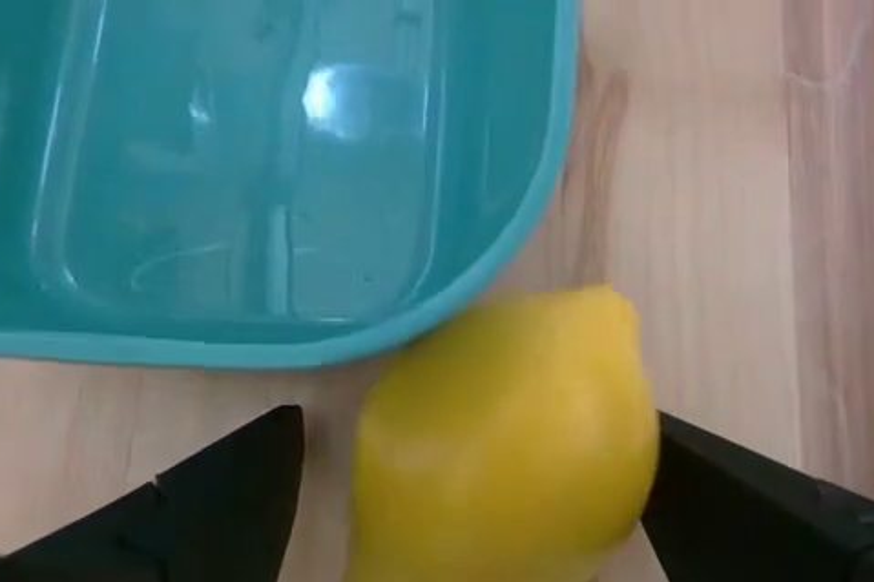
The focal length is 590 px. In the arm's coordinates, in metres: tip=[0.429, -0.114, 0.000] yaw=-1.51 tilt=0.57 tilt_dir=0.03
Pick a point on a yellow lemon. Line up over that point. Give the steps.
Yellow lemon: at (508, 438)
Going straight down, the gripper lands at: (467, 437)
Gap right in the picture ~ 0.002 m
Gap up in the picture ~ -0.001 m
Picture right, in the arm's axes = (cos(yaw), sin(yaw)) = (cos(-1.51), sin(-1.51)) = (0.061, -0.998)
Picture up, in the arm's axes = (-sin(yaw), cos(yaw)) = (0.998, 0.061)
Move = gap right * picture right + gap up * picture up = 0.002 * (0.061, -0.998) + (-0.001) * (0.998, 0.061) = (-0.001, -0.002) m
Target = tip + move = (0.429, -0.114) + (-0.001, -0.002) = (0.428, -0.116) m
Length of the move = sqrt((-0.001)**2 + (-0.002)**2) = 0.002 m
Already lined up (within 0.02 m)? 0.002 < 0.02, so yes
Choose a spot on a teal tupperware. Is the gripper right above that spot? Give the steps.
Teal tupperware: at (199, 183)
Going straight down, the gripper lands at: (467, 437)
Gap right in the picture ~ -0.053 m
Gap up in the picture ~ 0.051 m
Picture right, in the arm's axes = (cos(yaw), sin(yaw)) = (cos(-1.51), sin(-1.51)) = (0.061, -0.998)
Picture up, in the arm's axes = (-sin(yaw), cos(yaw)) = (0.998, 0.061)
Move = gap right * picture right + gap up * picture up = -0.053 * (0.061, -0.998) + 0.051 * (0.998, 0.061) = (0.048, 0.056) m
Target = tip + move = (0.429, -0.114) + (0.048, 0.056) = (0.477, -0.058) m
Length of the move = sqrt(0.048**2 + 0.056**2) = 0.074 m
Lined up (within 0.02 m)? 0.074 >= 0.02, so no
